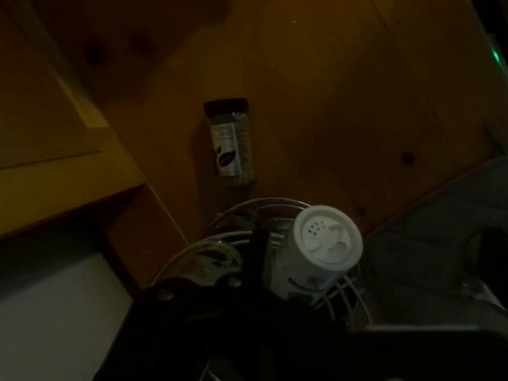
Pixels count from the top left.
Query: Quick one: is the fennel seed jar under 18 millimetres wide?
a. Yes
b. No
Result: b
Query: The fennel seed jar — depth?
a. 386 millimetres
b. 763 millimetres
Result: a
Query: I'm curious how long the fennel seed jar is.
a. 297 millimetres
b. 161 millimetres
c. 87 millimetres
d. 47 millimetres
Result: c
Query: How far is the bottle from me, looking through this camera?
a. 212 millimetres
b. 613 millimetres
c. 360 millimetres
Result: a
